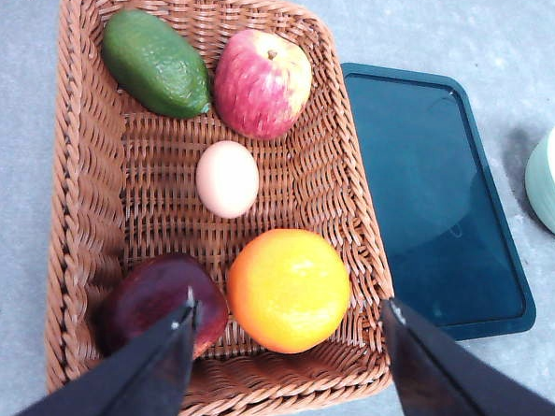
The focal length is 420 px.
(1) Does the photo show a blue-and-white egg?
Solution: No
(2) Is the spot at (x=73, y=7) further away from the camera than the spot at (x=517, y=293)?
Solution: No
